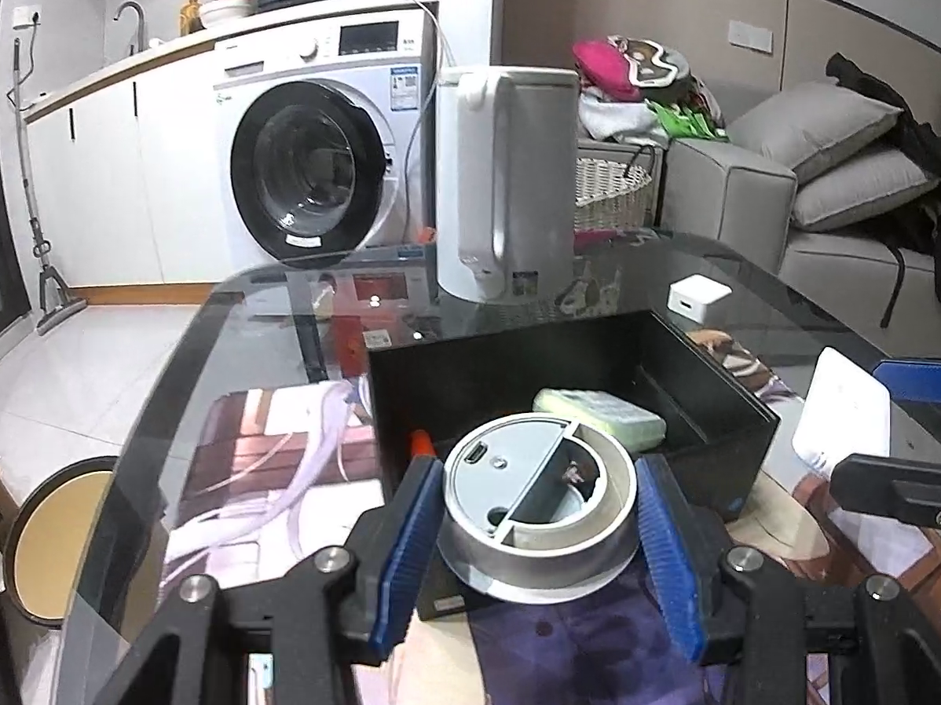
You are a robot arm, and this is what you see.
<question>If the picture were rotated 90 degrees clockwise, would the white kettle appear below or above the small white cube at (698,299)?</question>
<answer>above</answer>
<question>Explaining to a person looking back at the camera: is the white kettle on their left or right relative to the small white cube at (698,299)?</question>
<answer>right</answer>
